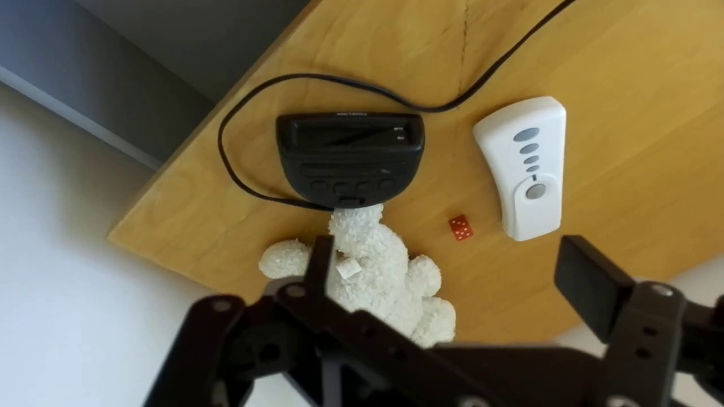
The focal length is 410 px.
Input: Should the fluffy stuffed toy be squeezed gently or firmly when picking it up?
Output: Gently
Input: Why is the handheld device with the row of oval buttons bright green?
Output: It isn't green; it's white.
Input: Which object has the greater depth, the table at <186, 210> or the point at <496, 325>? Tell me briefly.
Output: It's the point at <496, 325>.
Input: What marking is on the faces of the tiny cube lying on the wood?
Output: White dots
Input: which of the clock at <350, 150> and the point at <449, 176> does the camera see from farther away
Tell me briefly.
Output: The point at <449, 176> is the more distant one.
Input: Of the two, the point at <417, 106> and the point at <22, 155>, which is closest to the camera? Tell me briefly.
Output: the point at <417, 106>
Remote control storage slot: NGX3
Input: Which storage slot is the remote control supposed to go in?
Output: Slot NGX3
